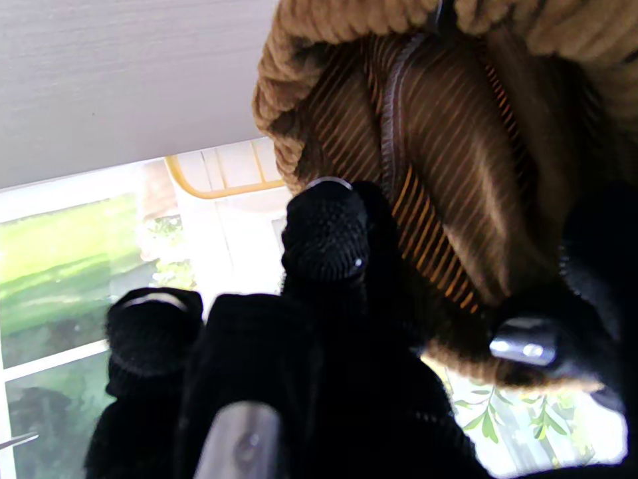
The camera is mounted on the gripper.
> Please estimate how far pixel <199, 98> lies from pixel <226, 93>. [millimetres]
27 millimetres
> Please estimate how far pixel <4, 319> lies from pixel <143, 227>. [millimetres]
173 millimetres
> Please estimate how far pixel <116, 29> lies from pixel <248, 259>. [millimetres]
285 millimetres
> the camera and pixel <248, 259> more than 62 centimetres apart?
No
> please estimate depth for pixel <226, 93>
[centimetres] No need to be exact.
36 centimetres
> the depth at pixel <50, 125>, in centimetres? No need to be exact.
31 centimetres
